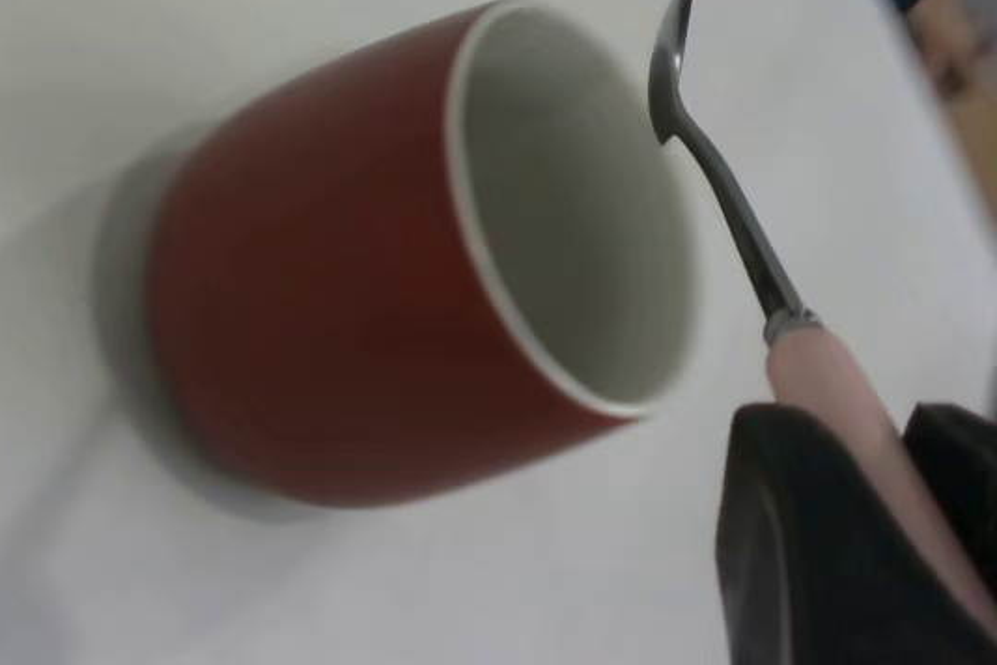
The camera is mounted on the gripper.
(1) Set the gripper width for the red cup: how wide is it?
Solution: ~0.113 metres
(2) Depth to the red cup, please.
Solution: ~0.187 metres
